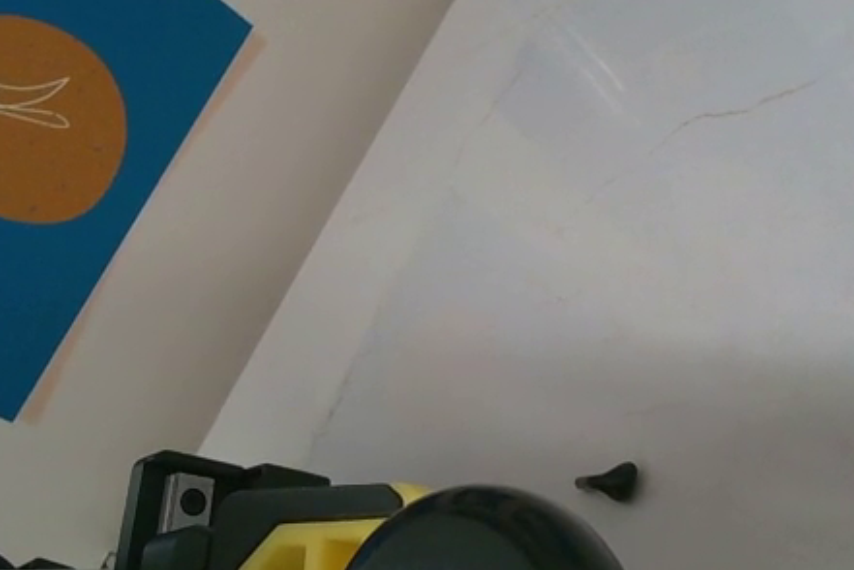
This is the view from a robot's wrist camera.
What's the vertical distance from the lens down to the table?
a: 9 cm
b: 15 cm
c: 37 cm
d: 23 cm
d

